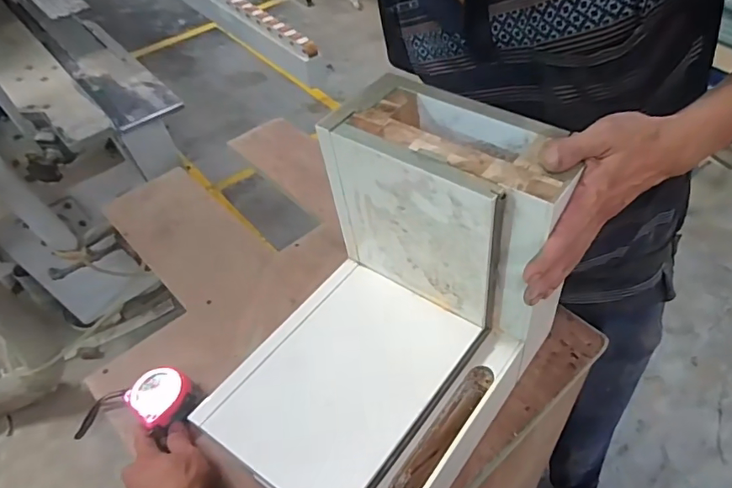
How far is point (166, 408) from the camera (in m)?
0.61
